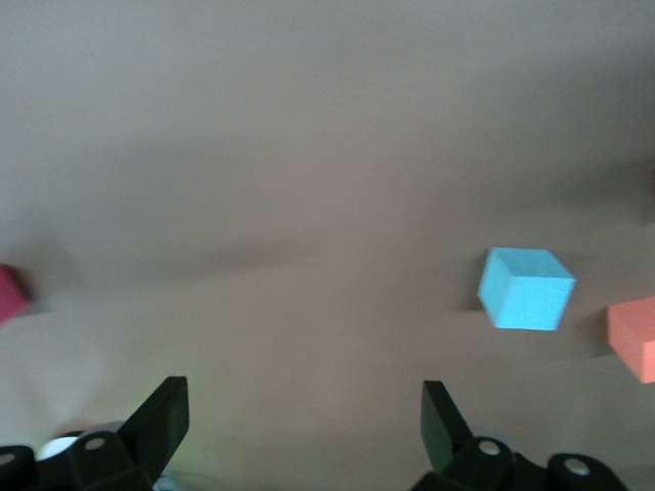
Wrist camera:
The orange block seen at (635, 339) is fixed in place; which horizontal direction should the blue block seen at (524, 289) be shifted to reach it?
right
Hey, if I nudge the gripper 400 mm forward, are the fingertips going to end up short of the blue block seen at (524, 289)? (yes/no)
No
